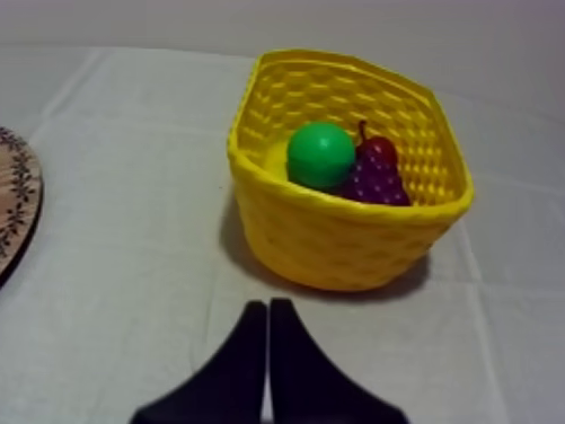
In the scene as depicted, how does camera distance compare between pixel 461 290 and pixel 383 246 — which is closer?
pixel 383 246

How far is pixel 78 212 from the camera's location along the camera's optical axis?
0.35 m

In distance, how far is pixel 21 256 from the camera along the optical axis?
305 millimetres

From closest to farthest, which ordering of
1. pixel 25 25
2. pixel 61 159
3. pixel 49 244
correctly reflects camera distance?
1. pixel 49 244
2. pixel 61 159
3. pixel 25 25

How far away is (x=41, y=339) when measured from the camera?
0.26 meters

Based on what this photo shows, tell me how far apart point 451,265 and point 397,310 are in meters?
0.08

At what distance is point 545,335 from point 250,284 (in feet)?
0.87

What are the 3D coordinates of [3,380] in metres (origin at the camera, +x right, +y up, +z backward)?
(-0.185, -0.112, -0.233)

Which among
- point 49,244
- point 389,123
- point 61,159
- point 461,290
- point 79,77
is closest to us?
point 49,244

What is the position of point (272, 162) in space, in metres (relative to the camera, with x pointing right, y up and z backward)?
(-0.010, 0.047, -0.423)

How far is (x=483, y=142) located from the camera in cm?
55.0

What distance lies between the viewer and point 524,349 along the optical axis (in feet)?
1.04

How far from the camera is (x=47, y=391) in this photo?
23.5 cm

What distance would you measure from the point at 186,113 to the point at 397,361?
0.34 meters

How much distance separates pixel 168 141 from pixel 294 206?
0.738ft

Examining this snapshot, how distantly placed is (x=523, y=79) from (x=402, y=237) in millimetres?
538

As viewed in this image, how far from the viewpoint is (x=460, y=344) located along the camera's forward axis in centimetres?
31.5

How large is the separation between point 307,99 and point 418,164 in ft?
0.42

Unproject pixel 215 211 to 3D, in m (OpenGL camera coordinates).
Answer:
(-0.057, 0.000, -0.376)

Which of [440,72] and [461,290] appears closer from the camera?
[461,290]

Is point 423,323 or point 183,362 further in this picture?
point 423,323

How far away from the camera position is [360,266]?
298 millimetres

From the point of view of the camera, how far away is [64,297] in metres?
0.29
